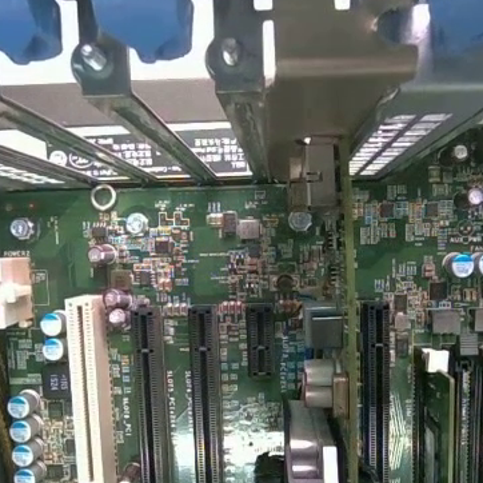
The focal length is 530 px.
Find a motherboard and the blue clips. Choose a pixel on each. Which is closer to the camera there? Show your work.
Motherboard: pixel (215, 247), depth ≈ 18.8 cm
Blue clips: pixel (140, 12), depth ≈ 6.6 cm
Compare the depths: 6.6 < 18.8
Closer to the camera: blue clips
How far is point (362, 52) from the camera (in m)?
0.076
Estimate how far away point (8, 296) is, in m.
0.173
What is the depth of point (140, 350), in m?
0.189
